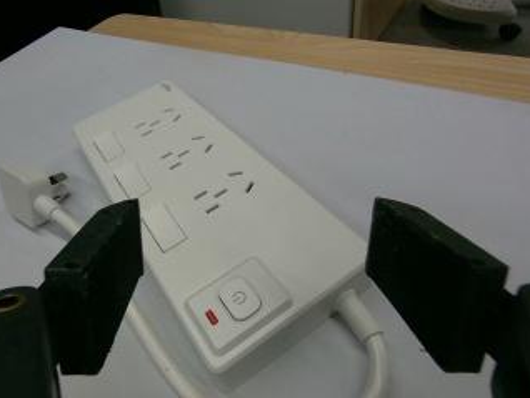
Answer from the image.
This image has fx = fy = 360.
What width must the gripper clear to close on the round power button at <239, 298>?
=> 0.5 inches
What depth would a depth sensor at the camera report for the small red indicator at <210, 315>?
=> 5.8 inches
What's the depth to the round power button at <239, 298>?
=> 5.9 inches
